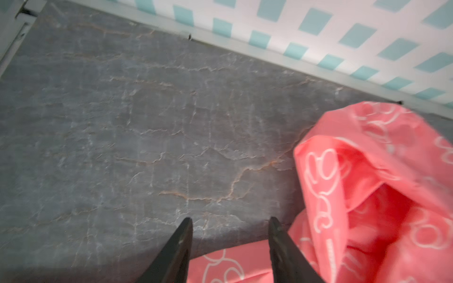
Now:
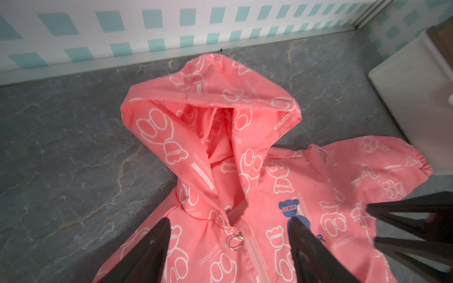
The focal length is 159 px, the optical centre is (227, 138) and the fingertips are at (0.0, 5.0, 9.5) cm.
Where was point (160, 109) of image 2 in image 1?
[336, 154]
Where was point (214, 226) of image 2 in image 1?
out of view
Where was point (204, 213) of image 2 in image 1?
out of view
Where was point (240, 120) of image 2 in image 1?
[424, 231]
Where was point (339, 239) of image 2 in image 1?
out of view
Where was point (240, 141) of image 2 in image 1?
[408, 260]
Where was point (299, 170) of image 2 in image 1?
out of view
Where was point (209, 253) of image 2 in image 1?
out of view
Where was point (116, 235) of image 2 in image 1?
[205, 237]
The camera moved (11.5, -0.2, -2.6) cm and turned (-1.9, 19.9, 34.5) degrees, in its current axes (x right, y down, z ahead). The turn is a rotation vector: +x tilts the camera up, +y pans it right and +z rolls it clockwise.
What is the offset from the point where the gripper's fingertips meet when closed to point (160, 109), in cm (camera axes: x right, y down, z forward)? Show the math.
Match in image 1: (336, 154)
Lens distortion: small
Without the rotation = (336, 154) rotated by (1.9, -19.9, -34.5) degrees = (261, 107)
Parallax in x = 261 - 160 = 101 px
Pixels from centre = 261 - 227 = 34 px
Depth = (focal length × move right - pixels from centre × move ahead) / parallax = (159 × 11.5 - 34 × (-2.6)) / 101 = (1828.5 - (-88.4)) / 101 = 1916.9 / 101 = 19.0 cm
Right of the camera ≈ -8.1 cm
Down from the camera ≈ -3.2 cm
Offset = (right, down, depth) - fingertips = (-8.1, -3.2, 19.0) - (0.0, 5.0, 9.5) = (-8.1, -8.2, 9.5) cm
If I closed now, would that point be between the fingertips? no
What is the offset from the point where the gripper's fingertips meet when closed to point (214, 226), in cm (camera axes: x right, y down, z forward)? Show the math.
Match in image 1: out of view, so can't triangulate
Depth by eye ≈ 22.0 cm
Right of the camera ≈ -1.8 cm
Down from the camera ≈ 11.5 cm
Offset = (right, down, depth) - fingertips = (-1.8, 11.5, 22.0) - (0.0, 5.0, 9.5) = (-1.8, 6.5, 12.5) cm
If I closed now, would that point be between the fingertips? no
